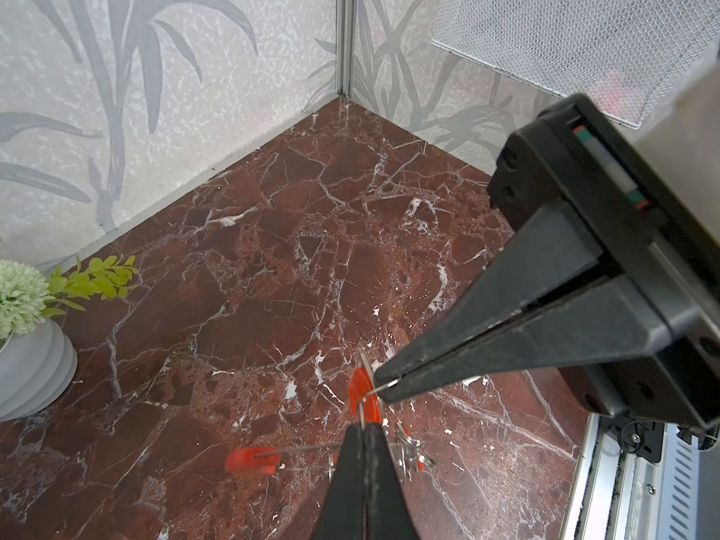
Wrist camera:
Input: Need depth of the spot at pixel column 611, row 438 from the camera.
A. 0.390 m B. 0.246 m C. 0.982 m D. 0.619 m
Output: A.
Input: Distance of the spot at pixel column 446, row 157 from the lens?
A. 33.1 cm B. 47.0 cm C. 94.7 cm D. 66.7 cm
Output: D.
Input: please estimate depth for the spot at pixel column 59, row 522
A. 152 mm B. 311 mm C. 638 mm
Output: B.
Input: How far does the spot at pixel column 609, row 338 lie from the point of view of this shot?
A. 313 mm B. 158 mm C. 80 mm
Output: C.
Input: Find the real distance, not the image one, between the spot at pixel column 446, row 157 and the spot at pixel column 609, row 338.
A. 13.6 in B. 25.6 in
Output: B.
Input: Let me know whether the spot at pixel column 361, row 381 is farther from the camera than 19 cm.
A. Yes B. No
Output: B.
